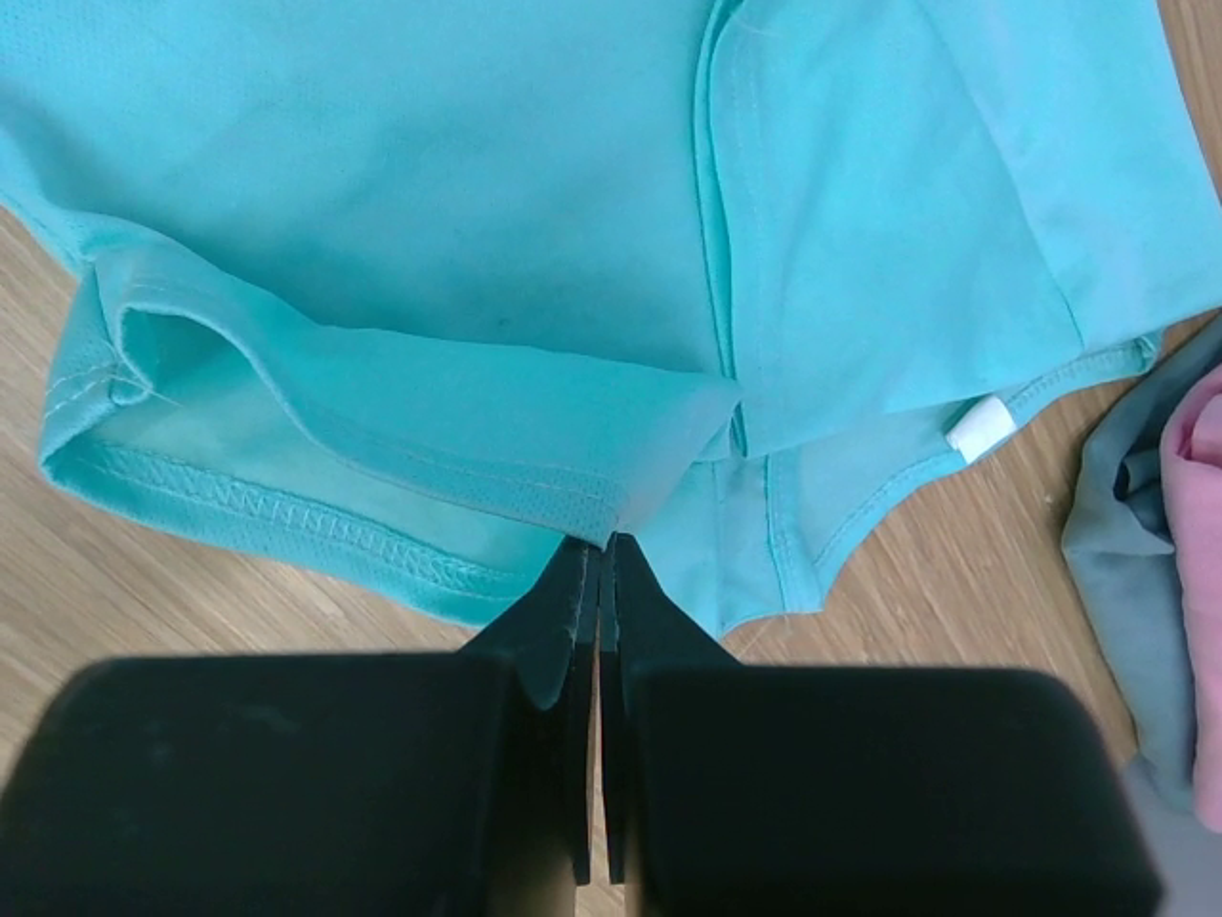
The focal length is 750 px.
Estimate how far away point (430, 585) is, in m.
0.185
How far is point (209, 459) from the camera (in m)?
0.180
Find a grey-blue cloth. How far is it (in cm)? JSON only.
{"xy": [1117, 545], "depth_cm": 29.8}
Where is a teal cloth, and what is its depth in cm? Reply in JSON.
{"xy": [461, 281], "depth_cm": 22.3}
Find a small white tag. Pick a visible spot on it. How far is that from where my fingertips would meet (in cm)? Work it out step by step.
Where the fingertips would meet: at (599, 548), depth ≈ 14.9 cm
Small white tag: at (986, 425), depth ≈ 27.8 cm
Forward = object depth - fingertip depth = 27.8 - 14.9 = 12.9 cm
Right of the fingertips ≈ 14.2 cm
Down from the fingertips ≈ -3.0 cm
Distance = sqrt(forward^2 + right^2 + down^2) = sqrt(12.9^2 + 14.2^2 + (-3.0)^2) = 19.4 cm
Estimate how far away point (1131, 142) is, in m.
0.262
